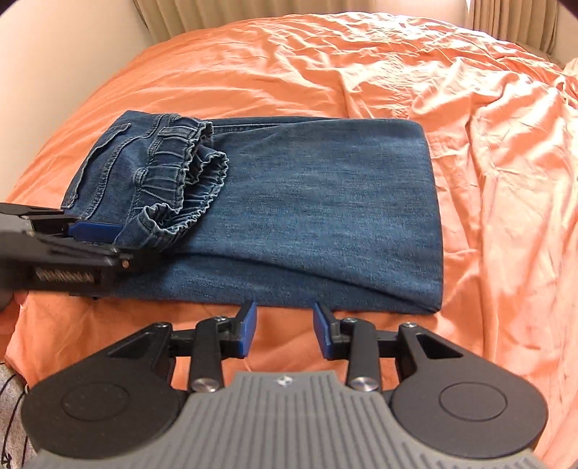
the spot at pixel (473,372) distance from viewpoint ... 2 in
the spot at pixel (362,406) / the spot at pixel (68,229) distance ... 10 in
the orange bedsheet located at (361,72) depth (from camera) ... 14 in
